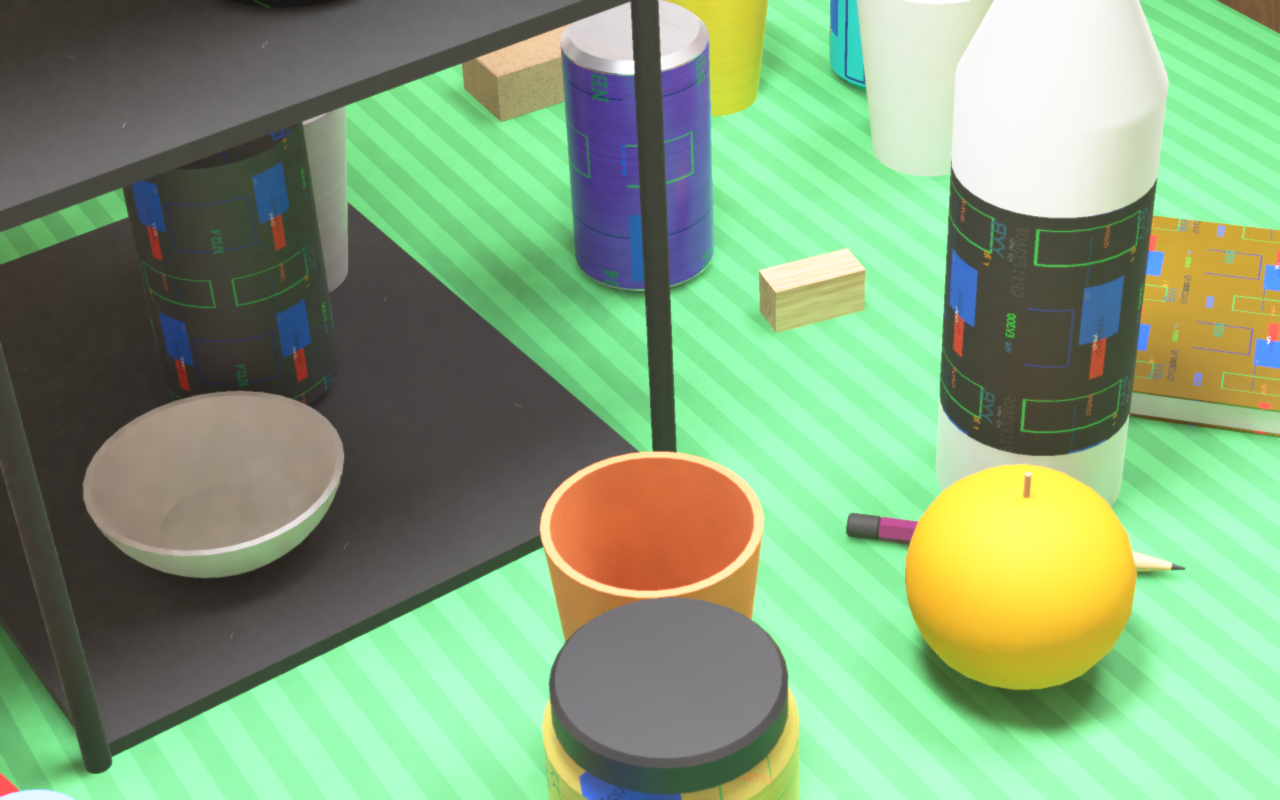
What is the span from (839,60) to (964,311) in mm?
357

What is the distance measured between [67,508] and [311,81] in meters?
0.270

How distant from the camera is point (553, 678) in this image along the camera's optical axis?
661mm

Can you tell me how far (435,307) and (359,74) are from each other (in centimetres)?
29.3

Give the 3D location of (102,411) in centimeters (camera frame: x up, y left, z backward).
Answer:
(-0.5, 23.4, -96.6)

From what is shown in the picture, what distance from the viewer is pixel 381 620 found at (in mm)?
859

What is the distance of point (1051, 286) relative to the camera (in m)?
0.815

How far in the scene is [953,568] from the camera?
2.564ft

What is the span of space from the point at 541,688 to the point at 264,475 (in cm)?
16.5

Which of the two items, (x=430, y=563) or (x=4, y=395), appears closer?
(x=4, y=395)

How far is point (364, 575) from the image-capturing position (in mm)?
874

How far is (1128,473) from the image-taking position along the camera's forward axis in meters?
0.915

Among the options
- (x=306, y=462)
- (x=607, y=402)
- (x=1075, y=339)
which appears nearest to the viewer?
(x=1075, y=339)

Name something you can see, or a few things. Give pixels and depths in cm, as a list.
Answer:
- jar (237, 272): 89.9 cm
- can (615, 148): 98.3 cm

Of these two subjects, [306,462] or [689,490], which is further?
[306,462]

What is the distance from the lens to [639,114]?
0.808m

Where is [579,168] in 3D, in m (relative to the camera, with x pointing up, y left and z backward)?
(0.105, 0.027, -1.004)

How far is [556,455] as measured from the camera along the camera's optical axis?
3.047 feet
